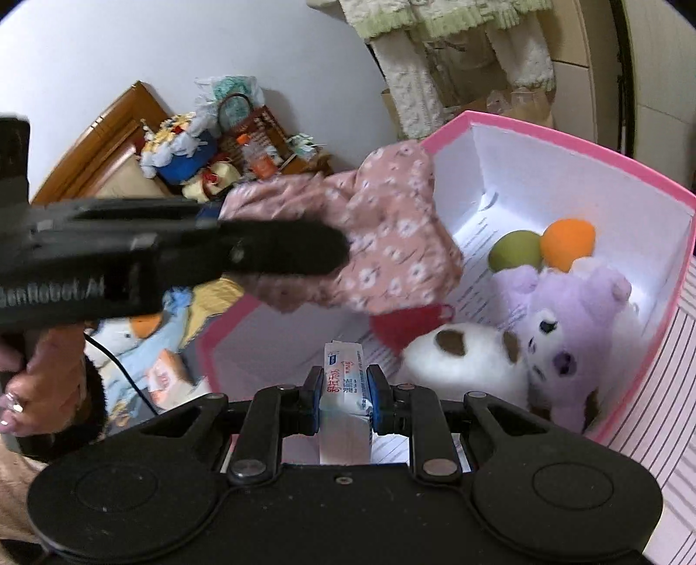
Please compare the red pompom at [409, 325] and the white tissue pack at [343, 383] and say which is nearer to the camera. Tell me briefly. -> The closer one is the white tissue pack.
Please compare the cloth at [392, 244] and the cluttered wooden dresser at [131, 148] and say which is nearer to the camera. Tell me briefly. -> The closer one is the cloth.
Please compare the purple plush at [570, 330] and the orange ball at [567, 239] and say which is nearer to the camera. Tell me briefly. -> The closer one is the purple plush.
Please compare the green ball at [515, 256] and the point at [409, 197] and say which is nearer to the camera. Tell me briefly. -> The closer one is the point at [409, 197].
Please compare the point at [218, 337] and the point at [322, 315] and say which is nearer to the camera. Tell me briefly. -> The closer one is the point at [218, 337].
Please compare the point at [127, 113] and the point at [468, 121] and say which is nearer to the camera. Tell me briefly. -> The closer one is the point at [468, 121].
